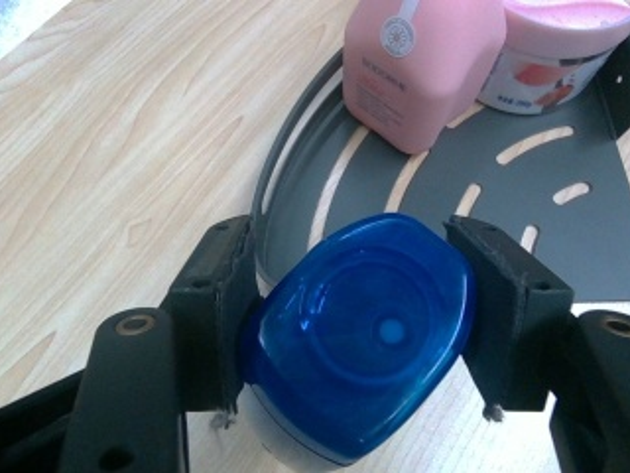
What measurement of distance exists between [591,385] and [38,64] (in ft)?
1.280

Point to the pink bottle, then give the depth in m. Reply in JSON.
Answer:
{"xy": [416, 67], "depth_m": 0.205}

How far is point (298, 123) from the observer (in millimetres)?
276

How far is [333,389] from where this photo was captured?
7.9 centimetres

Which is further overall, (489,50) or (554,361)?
(489,50)

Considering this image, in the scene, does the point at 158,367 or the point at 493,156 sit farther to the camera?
the point at 493,156

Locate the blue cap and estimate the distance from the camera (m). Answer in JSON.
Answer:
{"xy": [357, 336], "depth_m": 0.082}

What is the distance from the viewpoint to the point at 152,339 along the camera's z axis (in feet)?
0.223

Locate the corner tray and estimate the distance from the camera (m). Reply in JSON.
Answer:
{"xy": [585, 237], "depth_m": 0.248}

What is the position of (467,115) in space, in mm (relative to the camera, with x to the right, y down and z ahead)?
(101, -80, 282)

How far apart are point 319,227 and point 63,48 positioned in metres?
0.250

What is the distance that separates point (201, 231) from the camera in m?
0.261

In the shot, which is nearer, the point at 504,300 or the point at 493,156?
the point at 504,300

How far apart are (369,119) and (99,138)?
0.603ft

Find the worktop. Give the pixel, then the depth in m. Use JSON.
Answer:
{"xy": [62, 148], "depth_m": 0.289}

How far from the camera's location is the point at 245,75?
0.304 metres

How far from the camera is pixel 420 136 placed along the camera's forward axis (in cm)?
24.8

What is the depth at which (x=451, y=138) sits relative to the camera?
10.87 inches

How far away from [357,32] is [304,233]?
114mm

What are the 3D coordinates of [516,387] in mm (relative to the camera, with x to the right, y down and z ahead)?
(38, 28, 80)

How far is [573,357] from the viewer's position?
7.0 centimetres
